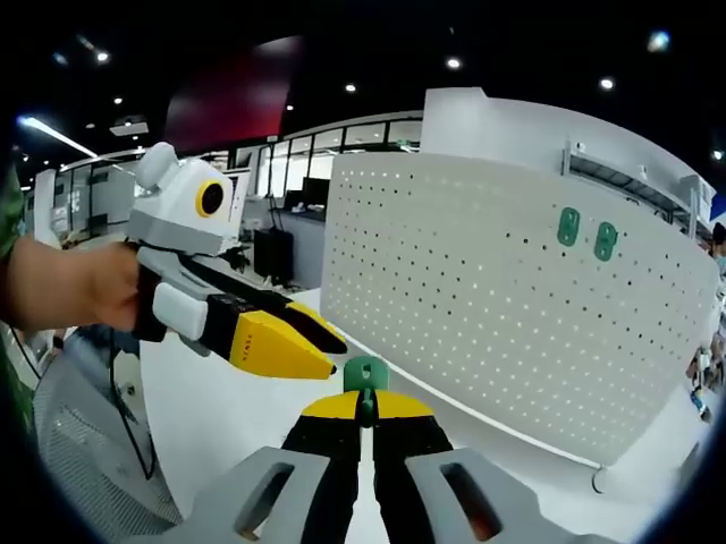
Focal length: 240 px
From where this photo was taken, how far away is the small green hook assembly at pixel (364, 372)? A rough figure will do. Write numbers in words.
one hundred twenty-four millimetres
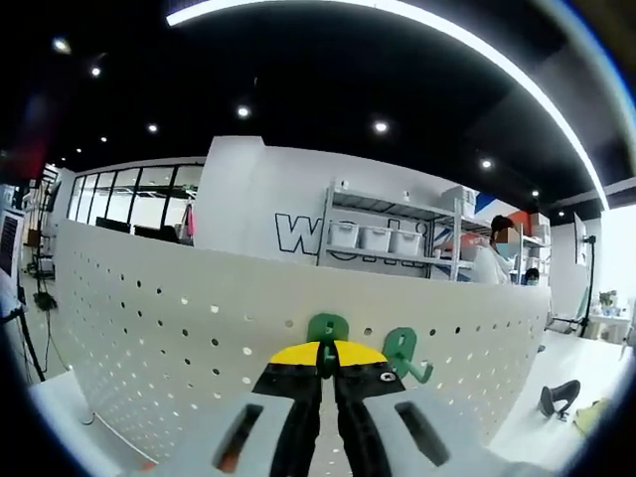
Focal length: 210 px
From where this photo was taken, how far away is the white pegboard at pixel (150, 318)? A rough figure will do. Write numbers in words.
one hundred eighteen millimetres
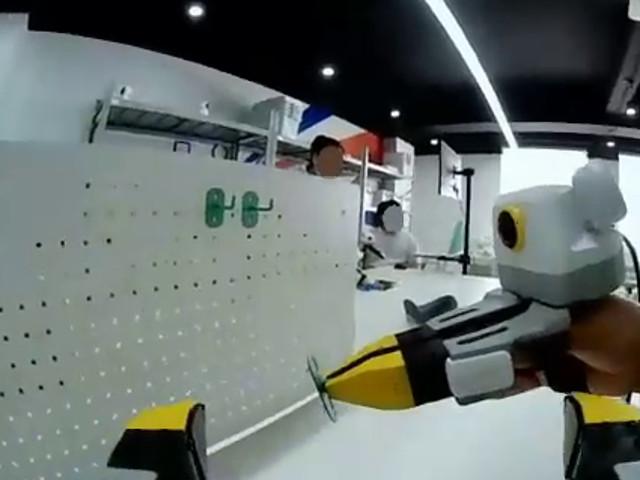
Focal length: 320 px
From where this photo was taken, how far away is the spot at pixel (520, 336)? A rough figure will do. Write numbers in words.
one hundred twenty-one millimetres
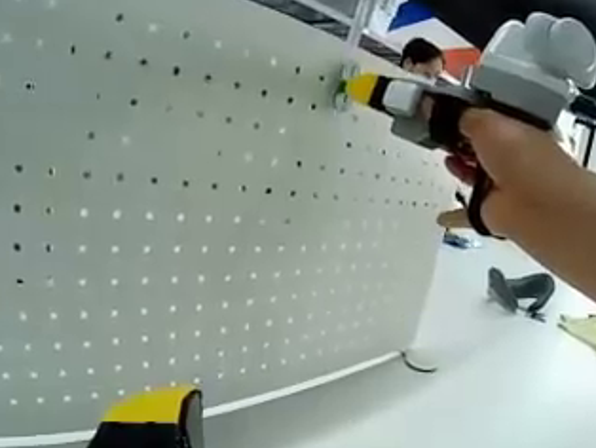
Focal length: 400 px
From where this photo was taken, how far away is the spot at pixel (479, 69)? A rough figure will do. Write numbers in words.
two hundred twenty-seven millimetres
